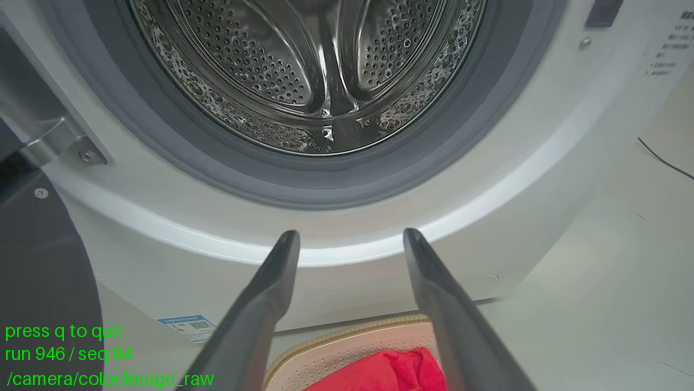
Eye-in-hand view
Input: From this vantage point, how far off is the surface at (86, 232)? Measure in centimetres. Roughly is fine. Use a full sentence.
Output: Along the camera's viewing axis, the surface at (86, 232) is 24 cm out.
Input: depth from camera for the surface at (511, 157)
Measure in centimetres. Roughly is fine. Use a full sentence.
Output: The surface at (511, 157) lies at roughly 25 cm from the camera.
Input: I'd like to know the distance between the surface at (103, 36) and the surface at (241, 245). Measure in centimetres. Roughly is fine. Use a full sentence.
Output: From the surface at (103, 36) to the surface at (241, 245) it is 20 cm.
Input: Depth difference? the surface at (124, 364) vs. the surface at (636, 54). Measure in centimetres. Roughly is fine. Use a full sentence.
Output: The distance from the camera to the surface at (124, 364) minus the distance to the surface at (636, 54) comes out to 22 cm.
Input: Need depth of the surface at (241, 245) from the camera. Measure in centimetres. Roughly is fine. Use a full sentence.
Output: The estimated depth of the surface at (241, 245) from the camera is 29 cm.
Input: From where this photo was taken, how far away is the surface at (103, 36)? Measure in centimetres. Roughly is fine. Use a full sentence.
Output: The distance between the lens and the surface at (103, 36) is 17 cm.
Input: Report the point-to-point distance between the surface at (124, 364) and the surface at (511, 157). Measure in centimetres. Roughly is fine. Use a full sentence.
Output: In the real scene, the surface at (124, 364) and the surface at (511, 157) are separated by 59 cm, point to point.
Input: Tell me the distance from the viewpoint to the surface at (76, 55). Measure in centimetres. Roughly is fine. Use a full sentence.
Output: The surface at (76, 55) lies at roughly 16 cm from the camera.
